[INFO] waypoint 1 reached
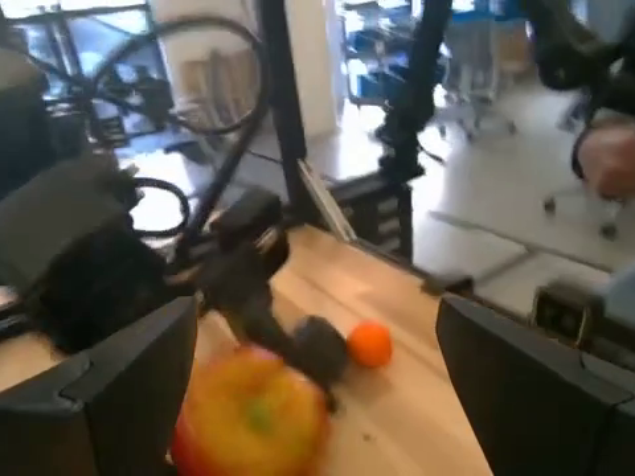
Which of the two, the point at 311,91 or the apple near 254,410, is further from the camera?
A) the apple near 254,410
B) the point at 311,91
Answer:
B
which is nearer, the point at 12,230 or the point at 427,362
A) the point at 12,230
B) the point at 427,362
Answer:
A
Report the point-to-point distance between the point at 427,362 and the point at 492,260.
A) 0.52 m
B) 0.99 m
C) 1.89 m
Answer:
C
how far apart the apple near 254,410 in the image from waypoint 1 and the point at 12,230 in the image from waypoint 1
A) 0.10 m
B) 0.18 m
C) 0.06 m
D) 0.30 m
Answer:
A
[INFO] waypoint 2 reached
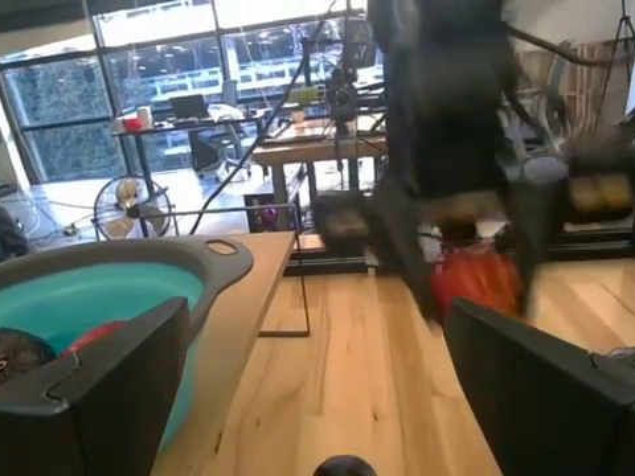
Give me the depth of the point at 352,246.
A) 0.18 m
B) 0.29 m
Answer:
B
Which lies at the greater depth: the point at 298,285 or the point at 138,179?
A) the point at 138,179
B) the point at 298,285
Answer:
A
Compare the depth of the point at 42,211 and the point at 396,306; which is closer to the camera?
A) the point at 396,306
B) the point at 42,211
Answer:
A
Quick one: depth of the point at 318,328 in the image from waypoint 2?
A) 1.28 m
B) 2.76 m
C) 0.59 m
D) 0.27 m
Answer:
C
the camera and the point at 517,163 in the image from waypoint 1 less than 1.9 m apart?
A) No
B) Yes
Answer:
A
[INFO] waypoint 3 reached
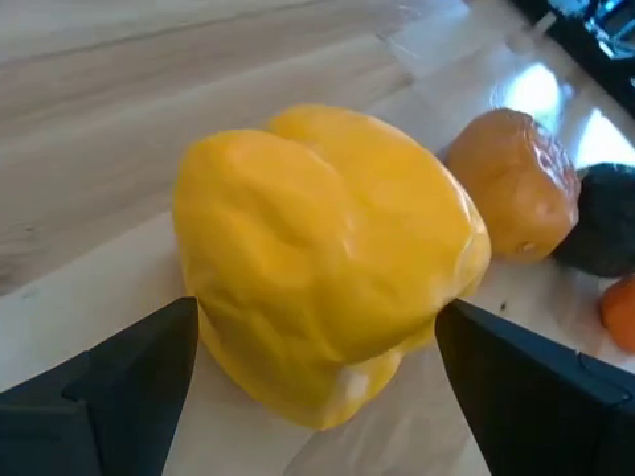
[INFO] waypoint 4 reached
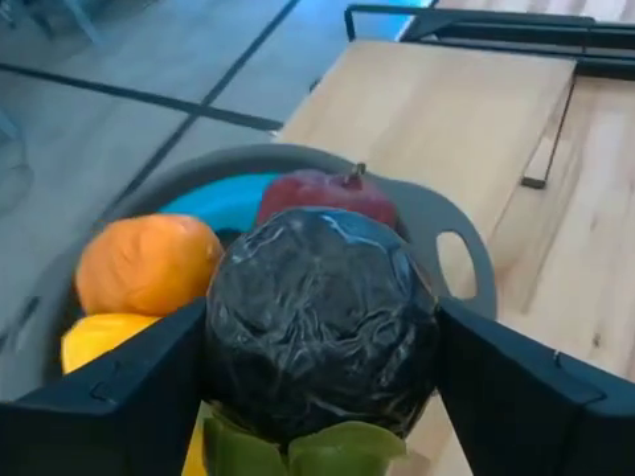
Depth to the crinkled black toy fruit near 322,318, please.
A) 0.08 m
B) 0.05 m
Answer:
A
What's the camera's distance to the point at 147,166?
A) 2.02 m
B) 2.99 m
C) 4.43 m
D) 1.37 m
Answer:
A
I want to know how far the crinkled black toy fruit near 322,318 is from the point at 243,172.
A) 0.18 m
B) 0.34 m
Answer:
A
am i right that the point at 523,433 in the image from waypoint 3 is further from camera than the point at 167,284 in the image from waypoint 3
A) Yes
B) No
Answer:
B
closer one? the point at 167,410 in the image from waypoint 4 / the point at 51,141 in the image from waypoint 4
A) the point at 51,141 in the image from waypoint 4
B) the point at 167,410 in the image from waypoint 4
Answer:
B
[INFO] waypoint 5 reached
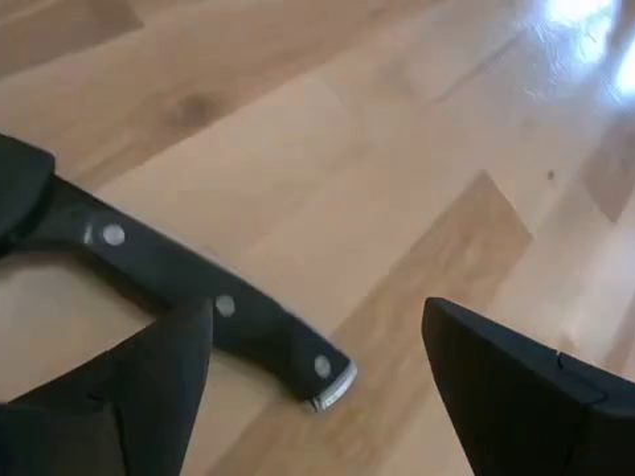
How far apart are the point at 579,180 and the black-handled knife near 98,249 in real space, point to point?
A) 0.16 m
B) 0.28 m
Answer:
B
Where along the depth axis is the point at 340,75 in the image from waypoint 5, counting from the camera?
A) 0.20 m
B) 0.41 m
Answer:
A
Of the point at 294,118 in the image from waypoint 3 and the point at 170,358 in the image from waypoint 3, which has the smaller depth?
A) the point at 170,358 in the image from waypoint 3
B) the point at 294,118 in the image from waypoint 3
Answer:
A
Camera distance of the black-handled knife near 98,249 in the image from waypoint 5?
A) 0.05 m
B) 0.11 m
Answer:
B
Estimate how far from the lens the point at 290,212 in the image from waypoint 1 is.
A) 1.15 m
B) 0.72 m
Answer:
B
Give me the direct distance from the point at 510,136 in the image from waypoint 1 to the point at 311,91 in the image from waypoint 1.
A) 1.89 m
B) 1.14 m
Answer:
A
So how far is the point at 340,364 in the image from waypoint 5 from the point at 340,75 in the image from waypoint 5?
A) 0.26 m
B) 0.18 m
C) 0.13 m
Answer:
C
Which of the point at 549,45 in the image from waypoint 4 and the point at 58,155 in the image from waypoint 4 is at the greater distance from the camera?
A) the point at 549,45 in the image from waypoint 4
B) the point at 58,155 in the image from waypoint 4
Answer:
B
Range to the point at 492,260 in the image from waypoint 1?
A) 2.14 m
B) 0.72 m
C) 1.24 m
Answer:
A
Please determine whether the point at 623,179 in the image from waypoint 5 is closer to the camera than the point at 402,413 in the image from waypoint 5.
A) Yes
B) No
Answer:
B
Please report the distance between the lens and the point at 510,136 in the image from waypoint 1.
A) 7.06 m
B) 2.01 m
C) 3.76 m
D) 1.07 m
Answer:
C
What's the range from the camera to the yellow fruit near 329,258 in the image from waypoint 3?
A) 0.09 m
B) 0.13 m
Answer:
A
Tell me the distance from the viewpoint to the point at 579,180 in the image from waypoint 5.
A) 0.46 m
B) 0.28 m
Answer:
B
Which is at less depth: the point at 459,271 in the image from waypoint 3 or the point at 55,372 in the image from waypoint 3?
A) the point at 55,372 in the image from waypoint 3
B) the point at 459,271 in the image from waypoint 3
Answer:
A
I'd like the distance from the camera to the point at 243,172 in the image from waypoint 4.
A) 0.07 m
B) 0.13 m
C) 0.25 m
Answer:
C
